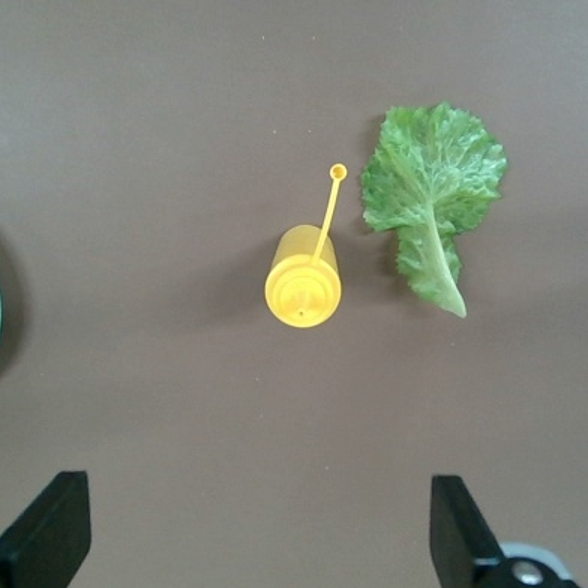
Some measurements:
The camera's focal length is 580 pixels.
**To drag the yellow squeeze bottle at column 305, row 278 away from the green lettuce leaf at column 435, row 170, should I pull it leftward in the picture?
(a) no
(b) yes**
(b)

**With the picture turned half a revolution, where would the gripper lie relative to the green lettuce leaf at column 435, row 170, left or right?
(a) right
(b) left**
(a)

